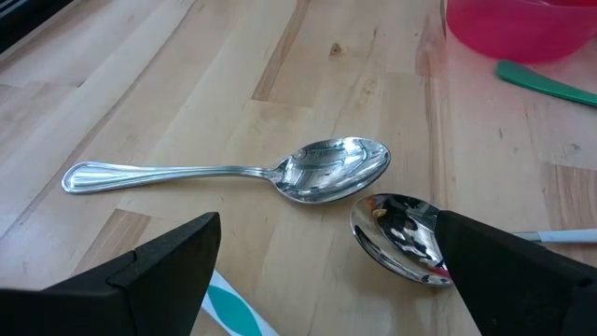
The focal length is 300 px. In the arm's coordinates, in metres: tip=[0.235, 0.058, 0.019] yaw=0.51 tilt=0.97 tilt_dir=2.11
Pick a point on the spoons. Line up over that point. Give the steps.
Spoons: at (396, 245)
Spot straight below the gripper: (326, 259)
Offset right in the image ≈ 0.029 m
Offset up in the image ≈ 0.001 m
Image right, in the arm's axes = (cos(yaw), sin(yaw)) = (cos(0.51), sin(0.51)) = (0.873, 0.488)
Image up, in the arm's axes = (-sin(yaw), cos(yaw)) = (-0.488, 0.873)
Move = offset right × image right + offset up × image up = 0.029 × (0.873, 0.488) + 0.001 × (-0.488, 0.873) = (0.025, 0.015) m
Goal = tip + move = (0.235, 0.058) + (0.025, 0.015) = (0.260, 0.073) m
Length of the move = √(0.025² + 0.015²) = 0.029 m
Lined up before moving (within 0.02 m)? 0.029 ≥ 0.02, so no
